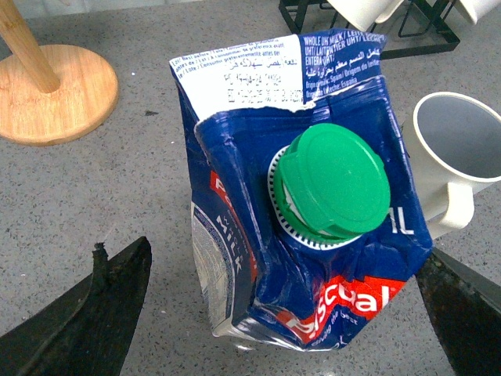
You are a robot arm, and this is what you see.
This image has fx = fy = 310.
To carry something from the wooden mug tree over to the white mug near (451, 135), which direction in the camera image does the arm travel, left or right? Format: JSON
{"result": "right"}

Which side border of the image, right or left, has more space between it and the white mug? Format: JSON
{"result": "left"}

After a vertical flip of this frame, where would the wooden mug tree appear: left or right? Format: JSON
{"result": "left"}

